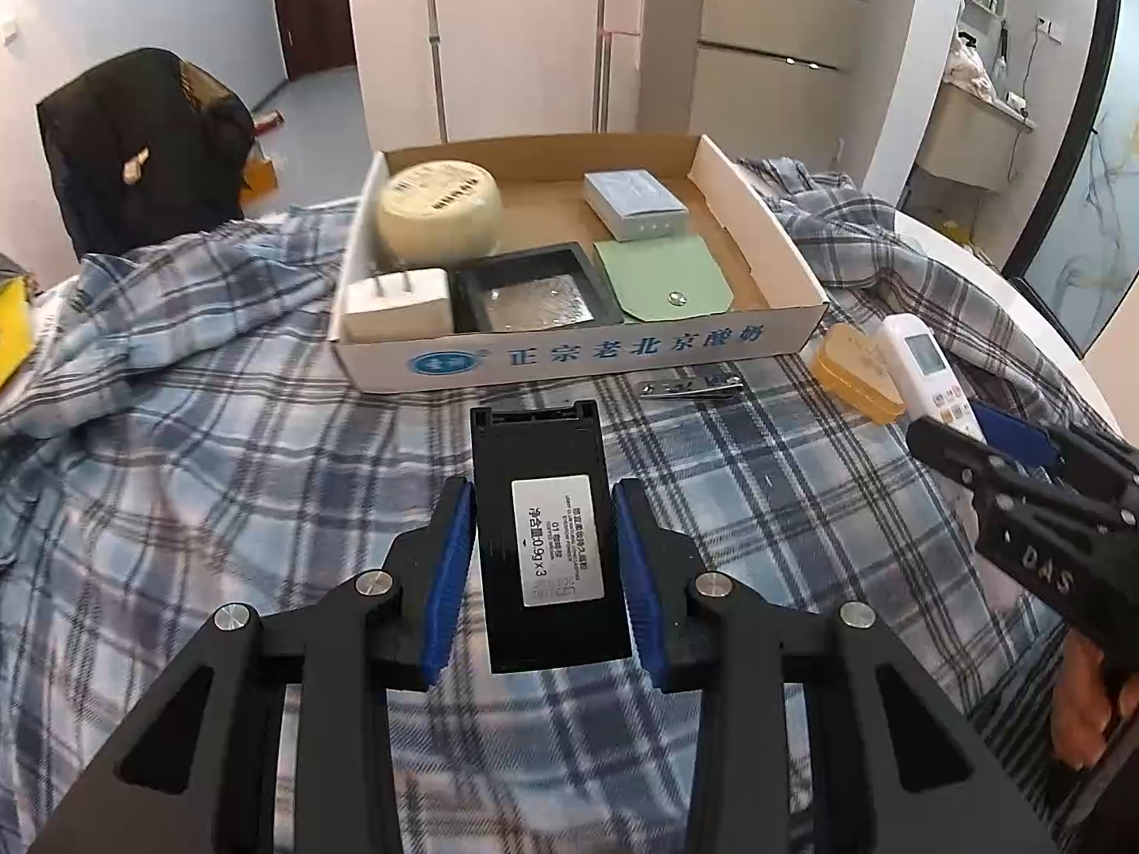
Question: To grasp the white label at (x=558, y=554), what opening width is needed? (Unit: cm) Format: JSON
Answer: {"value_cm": 1.8}

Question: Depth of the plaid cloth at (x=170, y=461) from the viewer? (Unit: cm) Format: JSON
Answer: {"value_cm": 17.7}

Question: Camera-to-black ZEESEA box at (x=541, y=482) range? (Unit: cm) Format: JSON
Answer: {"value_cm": 11.6}

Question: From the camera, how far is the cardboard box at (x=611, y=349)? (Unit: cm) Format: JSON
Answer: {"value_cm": 21.8}

